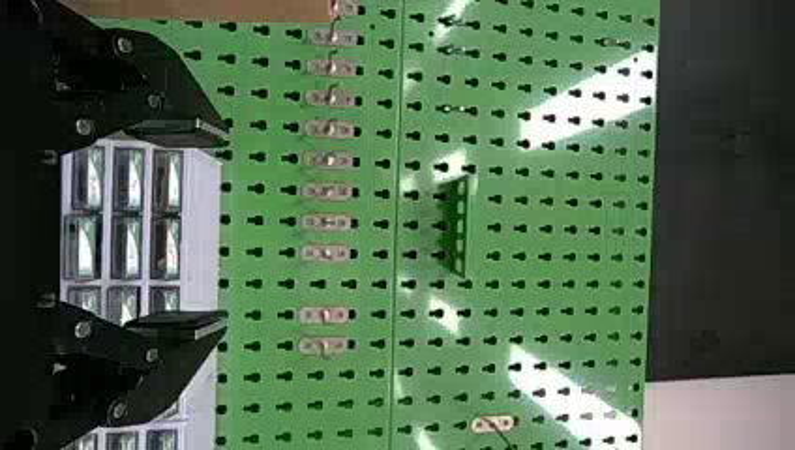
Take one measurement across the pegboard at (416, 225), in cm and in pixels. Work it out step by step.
Actual size: about 84.0 cm
Endpoints: (224, 225), (649, 225)
Size in pixels = 649 - 224 = 425 px
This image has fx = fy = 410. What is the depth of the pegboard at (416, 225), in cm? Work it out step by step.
Depth = focal length * actual size / size in pixels = 410 * 84.0 / 425 = 81.0 cm
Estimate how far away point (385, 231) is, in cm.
74.6
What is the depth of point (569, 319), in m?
0.817
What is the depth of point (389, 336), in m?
0.750
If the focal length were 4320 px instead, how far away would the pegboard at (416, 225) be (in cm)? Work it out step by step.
Depth = focal length * actual size / size in pixels = 4320 * 84.0 / 425 = 853.8 cm
